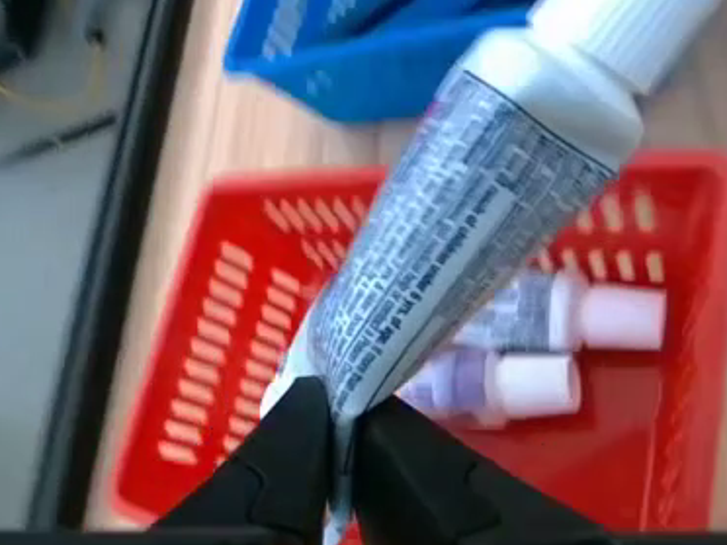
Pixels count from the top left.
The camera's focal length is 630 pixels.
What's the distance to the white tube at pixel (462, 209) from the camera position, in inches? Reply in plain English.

In this image, the depth of the white tube at pixel (462, 209) is roughly 2.9 inches.

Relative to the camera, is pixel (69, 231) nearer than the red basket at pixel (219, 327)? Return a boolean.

False

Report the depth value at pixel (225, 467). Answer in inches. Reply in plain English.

The picture puts pixel (225, 467) at a depth of 2.8 inches.

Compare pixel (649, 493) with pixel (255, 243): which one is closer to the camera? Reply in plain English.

Of pixel (255, 243) and pixel (649, 493), the one nearer the lens is pixel (649, 493).

